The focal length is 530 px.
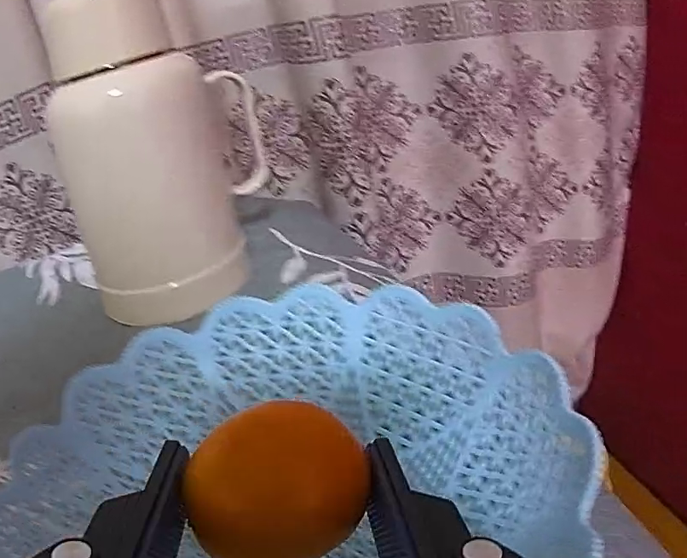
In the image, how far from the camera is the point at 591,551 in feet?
0.373

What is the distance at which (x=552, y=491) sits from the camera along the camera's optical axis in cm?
15.2

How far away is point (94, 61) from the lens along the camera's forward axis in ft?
0.968

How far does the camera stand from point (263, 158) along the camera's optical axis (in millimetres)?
414

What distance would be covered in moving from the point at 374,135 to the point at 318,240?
311 mm

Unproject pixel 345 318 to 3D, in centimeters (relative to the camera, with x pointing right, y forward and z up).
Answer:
(0.1, 25.0, -1.9)

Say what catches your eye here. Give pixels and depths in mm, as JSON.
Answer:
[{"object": "light blue lattice basket", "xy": [452, 388], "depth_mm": 218}]

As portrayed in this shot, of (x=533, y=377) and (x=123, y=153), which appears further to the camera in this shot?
(x=123, y=153)

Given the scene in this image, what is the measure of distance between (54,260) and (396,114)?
474 millimetres

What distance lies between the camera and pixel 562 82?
2.401 feet

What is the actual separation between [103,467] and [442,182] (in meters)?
0.631

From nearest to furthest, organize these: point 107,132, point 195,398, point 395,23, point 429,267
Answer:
point 195,398 < point 107,132 < point 395,23 < point 429,267

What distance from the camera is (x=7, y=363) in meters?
0.333

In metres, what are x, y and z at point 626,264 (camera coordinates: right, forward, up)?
(0.574, 0.950, 0.039)

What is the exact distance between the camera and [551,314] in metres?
0.903

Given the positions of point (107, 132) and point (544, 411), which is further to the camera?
point (107, 132)

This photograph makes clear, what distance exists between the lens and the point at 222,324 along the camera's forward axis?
0.252m

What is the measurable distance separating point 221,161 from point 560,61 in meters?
0.609
